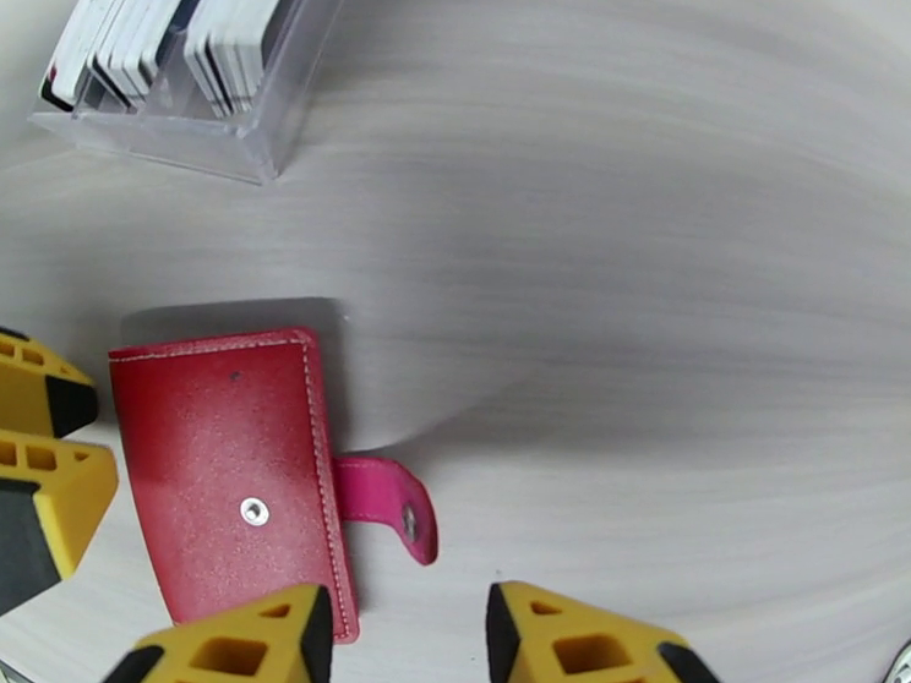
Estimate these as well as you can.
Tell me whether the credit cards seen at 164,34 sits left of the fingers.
yes

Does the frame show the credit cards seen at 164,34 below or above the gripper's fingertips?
The credit cards seen at 164,34 appears above the gripper's fingertips in the frame.

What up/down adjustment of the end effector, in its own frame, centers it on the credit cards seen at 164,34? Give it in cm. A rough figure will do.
It's 11 centimetres up.

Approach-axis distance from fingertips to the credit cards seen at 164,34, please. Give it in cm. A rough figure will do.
5 centimetres more.

